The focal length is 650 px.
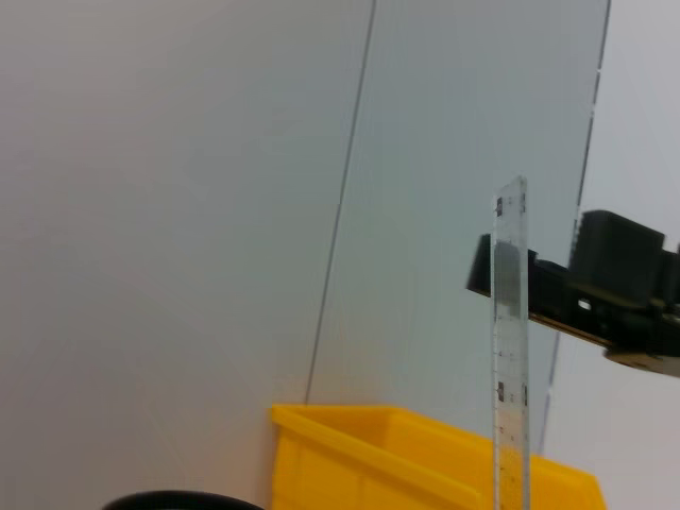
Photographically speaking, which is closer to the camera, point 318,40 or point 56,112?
point 56,112

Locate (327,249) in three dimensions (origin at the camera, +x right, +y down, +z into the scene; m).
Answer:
(-0.004, -0.007, 0.506)

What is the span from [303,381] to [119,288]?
171 millimetres

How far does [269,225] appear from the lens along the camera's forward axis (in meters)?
0.464

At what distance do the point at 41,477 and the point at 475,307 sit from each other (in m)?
0.425

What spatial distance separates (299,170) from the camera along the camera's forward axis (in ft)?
1.569

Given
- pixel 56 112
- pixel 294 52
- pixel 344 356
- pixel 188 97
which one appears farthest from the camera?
pixel 344 356

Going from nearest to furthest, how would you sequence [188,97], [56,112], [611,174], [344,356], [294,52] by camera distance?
[56,112] < [188,97] < [294,52] < [344,356] < [611,174]

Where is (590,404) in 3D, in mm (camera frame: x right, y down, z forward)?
(296, 169, 751)

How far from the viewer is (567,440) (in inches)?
30.03

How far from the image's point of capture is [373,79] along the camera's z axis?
20.57 inches

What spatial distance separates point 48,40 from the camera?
13.91 inches

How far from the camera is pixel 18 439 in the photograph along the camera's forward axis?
36.2 cm

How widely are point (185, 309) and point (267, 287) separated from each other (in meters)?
0.067

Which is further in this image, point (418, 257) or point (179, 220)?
point (418, 257)

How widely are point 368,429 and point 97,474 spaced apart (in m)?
0.223

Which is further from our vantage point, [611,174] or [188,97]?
[611,174]

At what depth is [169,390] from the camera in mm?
422

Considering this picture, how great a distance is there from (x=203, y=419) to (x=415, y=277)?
235mm

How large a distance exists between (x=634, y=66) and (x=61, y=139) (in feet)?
2.159

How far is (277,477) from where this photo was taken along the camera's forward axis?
1.548 feet

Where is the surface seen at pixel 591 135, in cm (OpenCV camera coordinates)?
(31.0, -14.7, 78.2)

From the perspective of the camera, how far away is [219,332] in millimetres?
444
